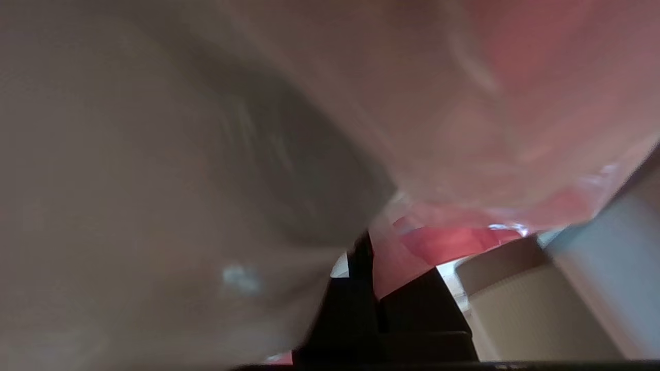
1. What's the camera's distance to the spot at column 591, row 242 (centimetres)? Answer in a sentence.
The distance between the lens and the spot at column 591, row 242 is 78.9 centimetres.
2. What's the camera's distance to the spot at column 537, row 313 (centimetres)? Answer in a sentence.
The distance between the lens and the spot at column 537, row 313 is 78.8 centimetres.
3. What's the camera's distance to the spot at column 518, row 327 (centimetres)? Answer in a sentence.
The distance between the lens and the spot at column 518, row 327 is 79.3 centimetres.
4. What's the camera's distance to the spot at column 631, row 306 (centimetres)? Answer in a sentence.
The distance between the lens and the spot at column 631, row 306 is 72.3 centimetres.
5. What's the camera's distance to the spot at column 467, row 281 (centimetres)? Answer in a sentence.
The distance between the lens and the spot at column 467, row 281 is 87.0 centimetres.
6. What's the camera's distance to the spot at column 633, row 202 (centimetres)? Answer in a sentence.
The distance between the lens and the spot at column 633, row 202 is 67.7 centimetres.
